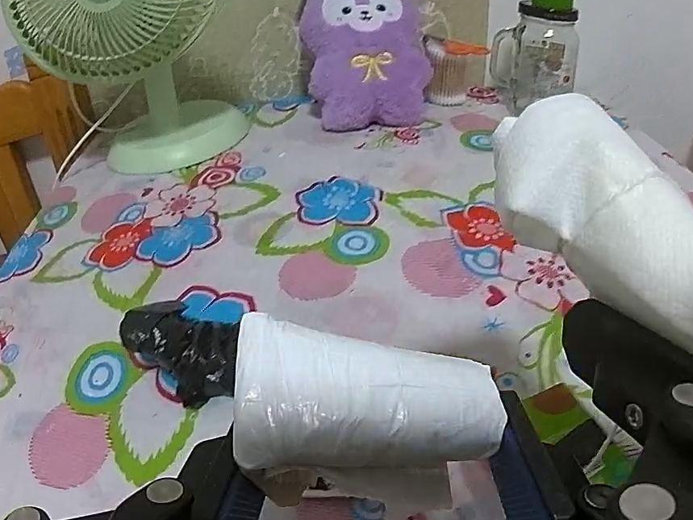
**Question:** Pushing a blind up over this picture from the bottom, which disappears first: the plastic-wrapped white roll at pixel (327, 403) or the purple plush toy? Return JSON.
**Answer:** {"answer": "the plastic-wrapped white roll"}

**Question:** Shooting from very close at one fixed distance, which of the plastic-wrapped white roll or the purple plush toy would need fewer photos stitched together to cover all of it? Return JSON.
**Answer:** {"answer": "the plastic-wrapped white roll"}

**Question:** Would a camera move just long enough to touch the purple plush toy be too short to touch the plastic-wrapped white roll? Return JSON.
**Answer:** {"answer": "no"}

**Question:** Someone mistakenly called the bigger of these two the smaller one. Which did they call smaller, the plastic-wrapped white roll or the purple plush toy? Return JSON.
**Answer:** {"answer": "the purple plush toy"}

